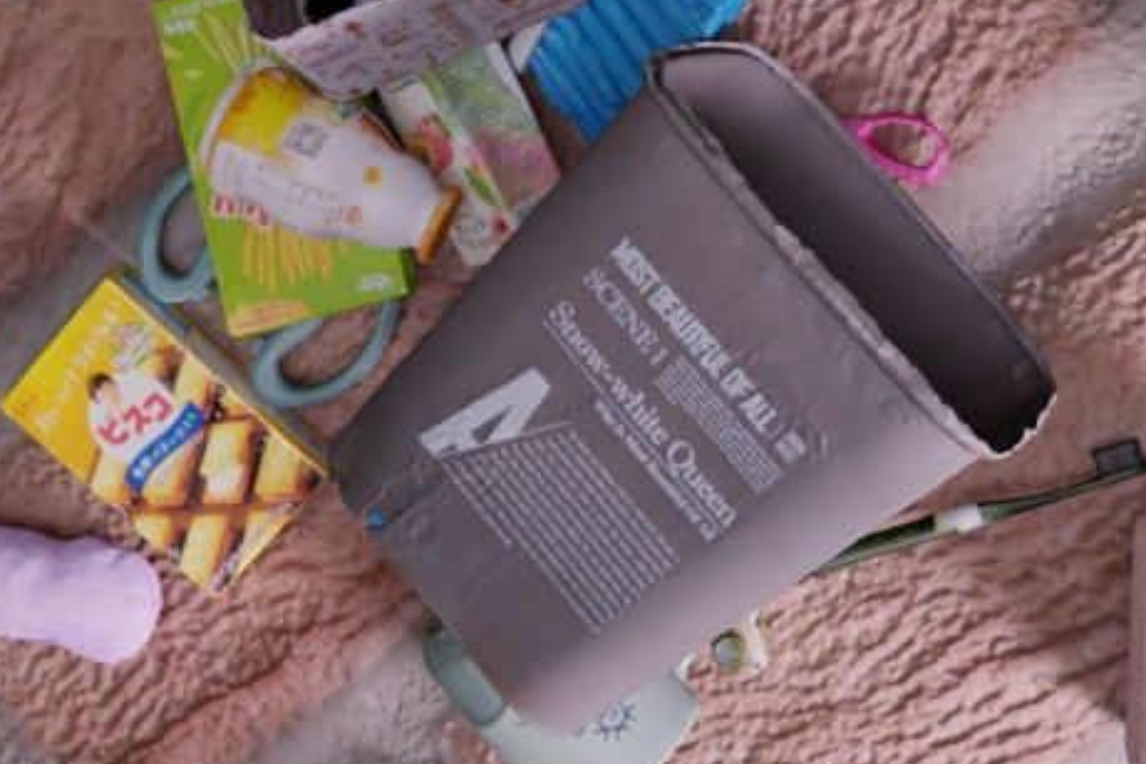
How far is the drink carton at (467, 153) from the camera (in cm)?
99.6
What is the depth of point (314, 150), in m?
0.935
